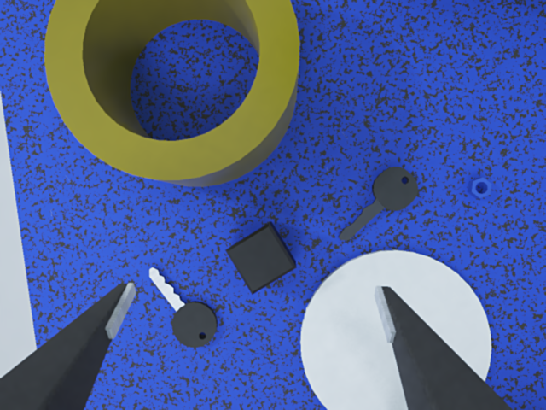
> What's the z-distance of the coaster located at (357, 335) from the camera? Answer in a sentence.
The scene depth at the coaster located at (357, 335) is 0.195 meters.
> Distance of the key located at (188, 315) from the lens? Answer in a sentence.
In camera coordinates, the key located at (188, 315) has a depth of 0.199 meters.
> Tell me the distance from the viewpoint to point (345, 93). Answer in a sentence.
Point (345, 93) has a depth from the camera of 0.200 meters.
